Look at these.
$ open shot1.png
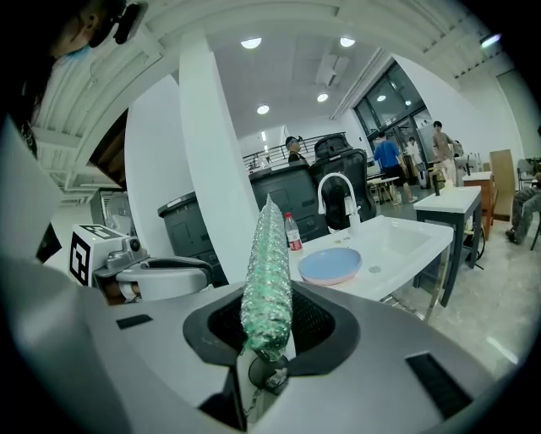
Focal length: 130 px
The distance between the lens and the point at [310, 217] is ninety-six centimetres.
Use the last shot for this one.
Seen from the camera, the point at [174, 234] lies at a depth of eighty-four centimetres.
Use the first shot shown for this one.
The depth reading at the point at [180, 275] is ten centimetres.
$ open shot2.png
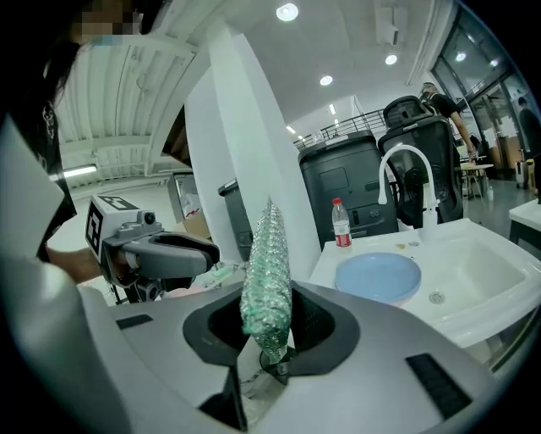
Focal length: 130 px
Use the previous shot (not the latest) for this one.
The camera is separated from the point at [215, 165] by forty-eight centimetres.
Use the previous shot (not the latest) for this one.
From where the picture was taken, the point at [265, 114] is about four hundred eighty-five centimetres away.
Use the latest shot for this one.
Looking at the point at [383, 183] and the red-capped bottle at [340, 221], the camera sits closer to the point at [383, 183].
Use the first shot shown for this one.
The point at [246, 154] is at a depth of five hundred sixty-five centimetres.
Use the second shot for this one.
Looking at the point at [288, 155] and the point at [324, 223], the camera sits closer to the point at [288, 155].
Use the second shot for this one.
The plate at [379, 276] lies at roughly thirty centimetres from the camera.
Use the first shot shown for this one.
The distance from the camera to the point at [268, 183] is ninety-one centimetres.
